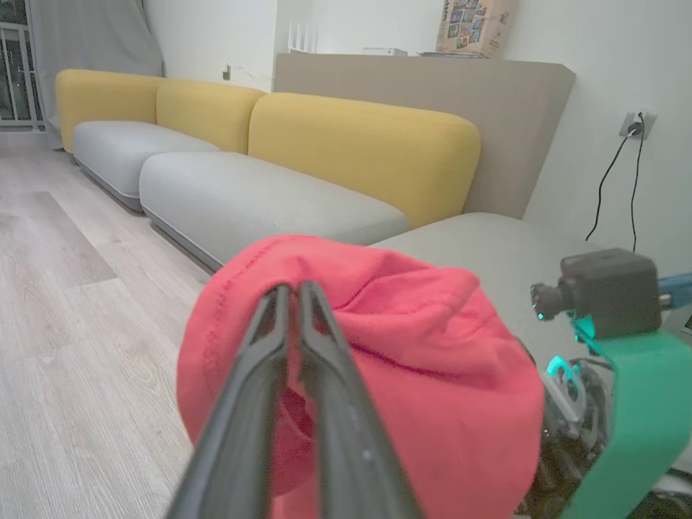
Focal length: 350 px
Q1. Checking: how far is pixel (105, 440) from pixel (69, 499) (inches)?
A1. I get 4.7 in.

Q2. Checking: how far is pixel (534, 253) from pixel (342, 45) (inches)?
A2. I get 69.9 in.

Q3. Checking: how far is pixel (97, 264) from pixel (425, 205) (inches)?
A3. I get 49.6 in.

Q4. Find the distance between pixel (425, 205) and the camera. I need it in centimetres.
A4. The depth is 132.8 cm.

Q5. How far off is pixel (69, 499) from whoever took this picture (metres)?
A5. Approximately 0.559 m.

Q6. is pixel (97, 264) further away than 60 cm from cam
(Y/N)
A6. Y.

